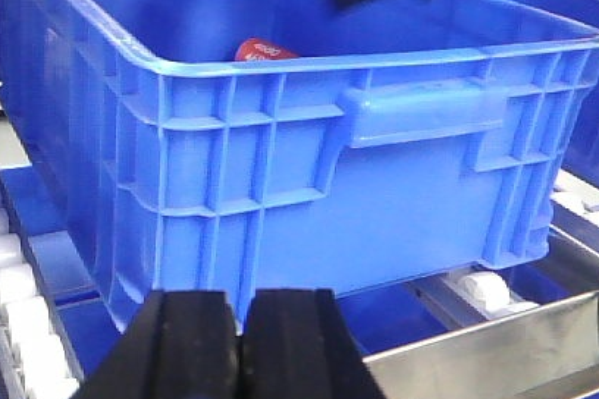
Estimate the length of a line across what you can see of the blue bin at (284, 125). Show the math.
Real size ≈ 43.7 cm
Edge pixels: (12, 120), (569, 132)
Size in the image = √((569 - 12)² + (132 - 120)²) = 557 px
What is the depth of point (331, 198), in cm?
41.2
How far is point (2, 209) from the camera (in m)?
0.505
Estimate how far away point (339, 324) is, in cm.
9.9
